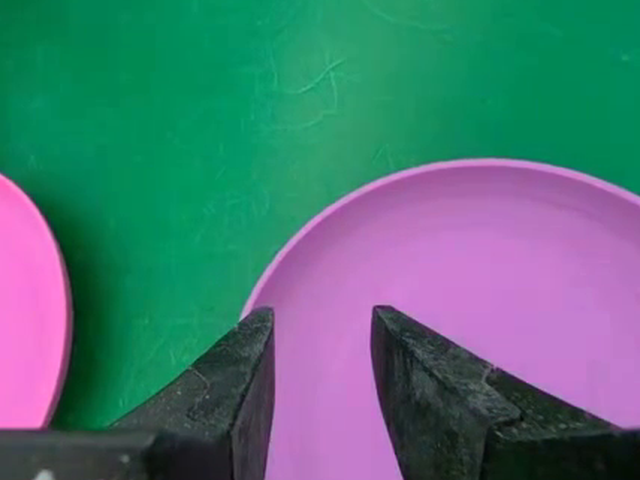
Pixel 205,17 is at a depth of 27.0 centimeters.
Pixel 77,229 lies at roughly 24.7 centimeters from the camera.
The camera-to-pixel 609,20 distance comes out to 23.3 centimeters.
